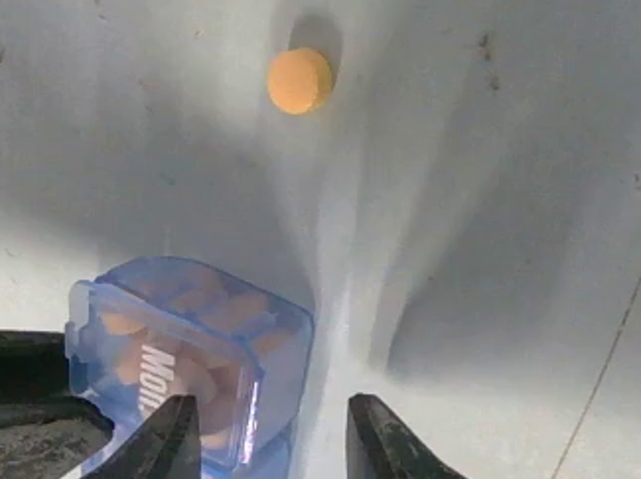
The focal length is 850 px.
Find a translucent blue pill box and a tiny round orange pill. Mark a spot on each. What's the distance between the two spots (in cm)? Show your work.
Translucent blue pill box: at (180, 330), depth ≈ 14.8 cm
Tiny round orange pill: at (302, 73), depth ≈ 13.6 cm
Offset across the image ≈ 4.6 cm
Depth offset = 14.8 − 13.6 = 1.2 cm
Distance = √(offset across the image² + depth offset²) = √(4.6² + 1.2²) = 4.8 cm
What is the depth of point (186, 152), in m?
0.162
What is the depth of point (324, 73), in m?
0.136
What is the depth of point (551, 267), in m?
0.130
